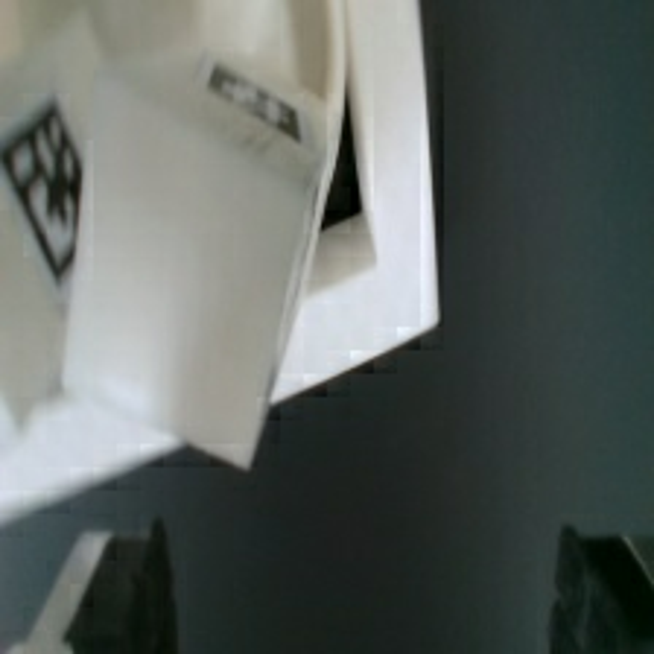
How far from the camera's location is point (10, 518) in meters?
0.198

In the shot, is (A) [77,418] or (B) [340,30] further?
(A) [77,418]

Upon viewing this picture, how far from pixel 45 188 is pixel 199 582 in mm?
145

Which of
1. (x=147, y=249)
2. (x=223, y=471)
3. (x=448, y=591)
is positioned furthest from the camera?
(x=448, y=591)

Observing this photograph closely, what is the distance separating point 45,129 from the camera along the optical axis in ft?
0.354

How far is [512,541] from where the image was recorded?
0.792 ft

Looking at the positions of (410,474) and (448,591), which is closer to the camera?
(410,474)

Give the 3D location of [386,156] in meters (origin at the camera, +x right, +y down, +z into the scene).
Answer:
(0.018, -0.030, 0.148)

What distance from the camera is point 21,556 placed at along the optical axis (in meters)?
0.204

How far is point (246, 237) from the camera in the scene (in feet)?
0.270

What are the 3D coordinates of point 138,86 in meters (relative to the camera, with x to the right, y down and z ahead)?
(-0.031, -0.021, 0.075)

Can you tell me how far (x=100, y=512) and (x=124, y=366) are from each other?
0.458 ft

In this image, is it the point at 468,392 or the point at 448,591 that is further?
the point at 448,591

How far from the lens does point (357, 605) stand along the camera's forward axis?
0.783ft

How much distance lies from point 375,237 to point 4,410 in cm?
10.5

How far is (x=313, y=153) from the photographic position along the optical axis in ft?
0.323

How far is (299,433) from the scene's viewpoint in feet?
0.674

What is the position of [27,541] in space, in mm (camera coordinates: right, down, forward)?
(-133, 54, 202)

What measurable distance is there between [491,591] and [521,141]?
0.139 metres

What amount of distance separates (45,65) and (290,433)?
12.3 cm

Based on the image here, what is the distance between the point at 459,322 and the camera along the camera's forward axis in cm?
20.2

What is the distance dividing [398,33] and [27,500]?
154mm

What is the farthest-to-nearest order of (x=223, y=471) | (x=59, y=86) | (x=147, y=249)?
(x=223, y=471) → (x=59, y=86) → (x=147, y=249)
